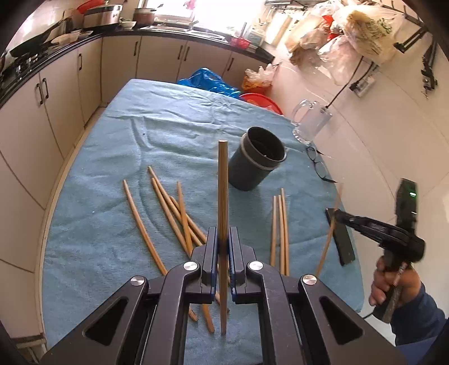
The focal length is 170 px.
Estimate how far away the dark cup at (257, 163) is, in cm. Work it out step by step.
Actual size ~ 6.8 cm
Edge pixels: (239, 146), (268, 174)
Size in pixels = sqrt((268 - 239)**2 + (174 - 146)**2) = 40 px
Distance from the camera = focal length * actual size / size in pixels = 170 * 6.8 / 40 = 28.9 cm
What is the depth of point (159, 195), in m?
0.260
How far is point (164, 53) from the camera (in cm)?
98.2
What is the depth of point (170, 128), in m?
0.357
